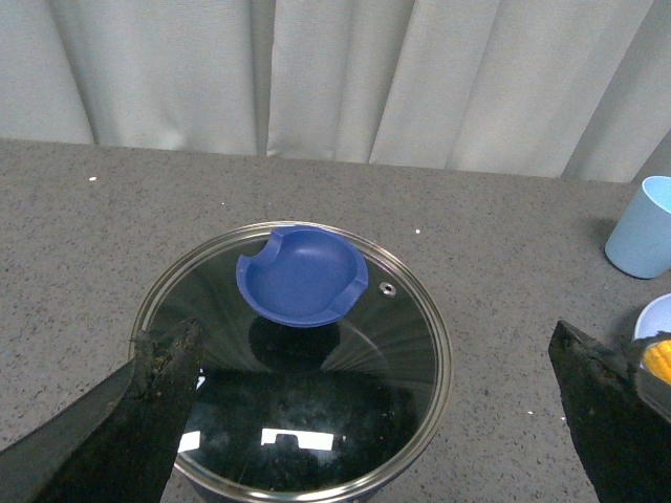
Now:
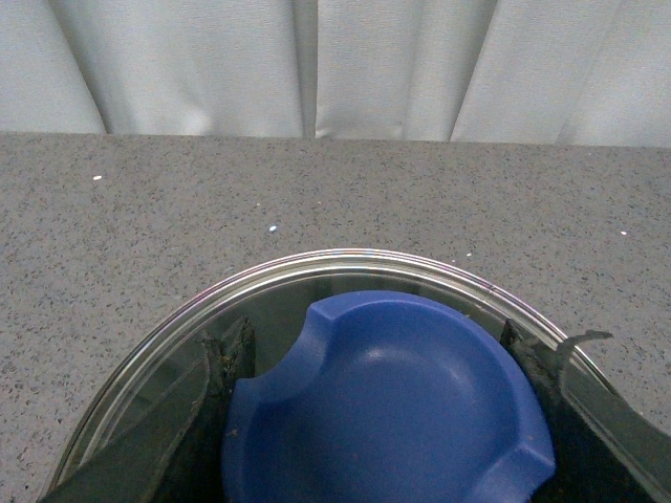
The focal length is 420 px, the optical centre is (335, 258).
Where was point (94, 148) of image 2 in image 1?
[87, 155]
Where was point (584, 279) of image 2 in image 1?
[450, 258]
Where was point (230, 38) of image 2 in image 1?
[205, 80]
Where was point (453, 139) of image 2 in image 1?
[370, 162]
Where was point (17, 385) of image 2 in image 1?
[50, 319]
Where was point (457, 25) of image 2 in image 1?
[370, 82]
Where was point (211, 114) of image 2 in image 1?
[184, 134]
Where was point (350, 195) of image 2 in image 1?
[292, 199]
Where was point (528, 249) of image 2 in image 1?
[416, 239]
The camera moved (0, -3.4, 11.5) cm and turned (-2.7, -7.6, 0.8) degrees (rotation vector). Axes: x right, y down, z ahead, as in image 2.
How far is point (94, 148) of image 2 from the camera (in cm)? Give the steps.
In image 1: (87, 155)
Lens distortion: small
With the camera's turn undone = (87, 155) rotated by (2.7, 7.6, -0.8) degrees = (153, 144)
Parallax in x = 153 - 94 = 59 px
Pixels from centre = 153 - 335 = -182 px
Depth = (focal length · move right - pixels from centre · move ahead) / parallax = (420 · 0 - (-182) · 11.5) / 59 = (0 - (-2093)) / 59 = 2093 / 59 = 35.5 cm
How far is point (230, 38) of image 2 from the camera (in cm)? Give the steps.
In image 1: (205, 80)
Lens distortion: small
With the camera's turn undone = (205, 80) rotated by (2.7, 7.6, -0.8) degrees = (259, 64)
Parallax in x = 259 - 230 = 29 px
Pixels from centre = 259 - 335 = -76 px
Depth = (focal length · move right - pixels from centre · move ahead) / parallax = (420 · 0 - (-76) · 11.5) / 29 = (0 - (-874)) / 29 = 874 / 29 = 30.1 cm
